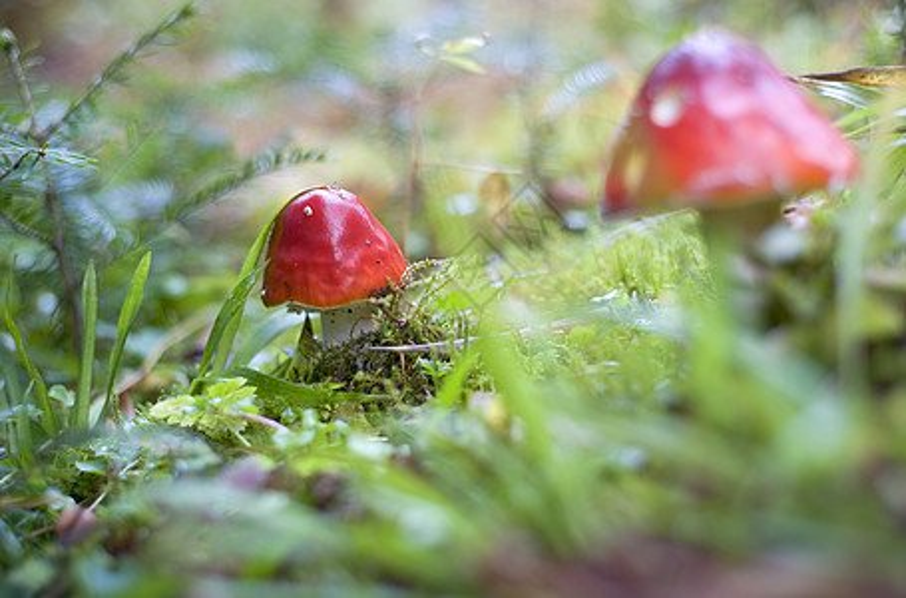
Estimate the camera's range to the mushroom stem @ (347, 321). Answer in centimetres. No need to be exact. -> About 29 cm.
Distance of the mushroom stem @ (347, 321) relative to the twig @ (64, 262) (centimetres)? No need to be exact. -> About 9 cm apart.
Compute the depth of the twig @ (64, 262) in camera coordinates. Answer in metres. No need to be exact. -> 0.31 m from the camera.
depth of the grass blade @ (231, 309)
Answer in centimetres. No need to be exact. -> The depth is 27 cm.
